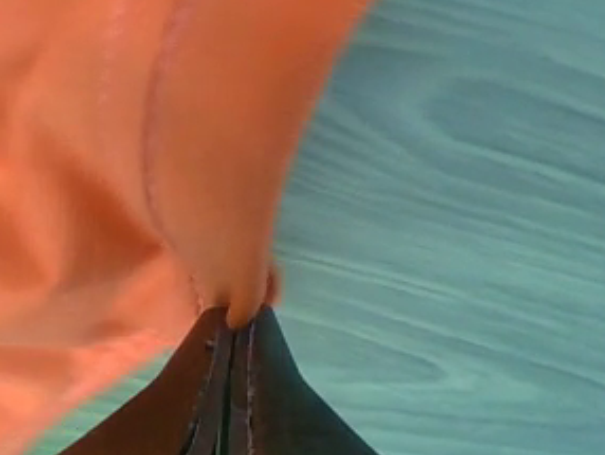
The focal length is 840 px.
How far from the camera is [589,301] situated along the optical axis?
7.81 inches

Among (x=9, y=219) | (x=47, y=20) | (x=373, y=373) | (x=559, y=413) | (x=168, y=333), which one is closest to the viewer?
(x=47, y=20)

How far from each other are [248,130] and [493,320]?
8.6 cm

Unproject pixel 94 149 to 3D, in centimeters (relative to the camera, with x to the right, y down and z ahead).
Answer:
(-3.6, -1.4, 14.3)

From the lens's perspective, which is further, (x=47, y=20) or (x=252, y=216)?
(x=252, y=216)

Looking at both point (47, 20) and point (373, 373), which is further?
point (373, 373)

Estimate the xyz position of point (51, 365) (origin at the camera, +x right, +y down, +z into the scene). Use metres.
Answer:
(-0.057, 0.031, 0.188)

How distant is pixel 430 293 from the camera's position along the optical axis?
188 mm

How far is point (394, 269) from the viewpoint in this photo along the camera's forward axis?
0.180m

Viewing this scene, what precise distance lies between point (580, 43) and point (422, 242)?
5.3 centimetres

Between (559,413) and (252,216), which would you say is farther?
(559,413)

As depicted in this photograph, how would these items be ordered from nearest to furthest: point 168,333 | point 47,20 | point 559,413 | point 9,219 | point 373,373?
point 47,20 < point 9,219 < point 168,333 < point 373,373 < point 559,413

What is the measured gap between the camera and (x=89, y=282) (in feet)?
0.547

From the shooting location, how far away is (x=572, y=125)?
0.505ft

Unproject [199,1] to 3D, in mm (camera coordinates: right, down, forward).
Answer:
(-16, -35, 127)

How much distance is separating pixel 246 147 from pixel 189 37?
0.025m

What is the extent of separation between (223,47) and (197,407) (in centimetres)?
6.2

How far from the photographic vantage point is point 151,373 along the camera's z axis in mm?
191

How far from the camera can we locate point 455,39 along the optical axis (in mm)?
136

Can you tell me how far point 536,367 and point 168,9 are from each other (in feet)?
0.458

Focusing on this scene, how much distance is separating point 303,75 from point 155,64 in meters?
0.024

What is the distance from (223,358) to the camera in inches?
4.48

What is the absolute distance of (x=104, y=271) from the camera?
0.543 ft
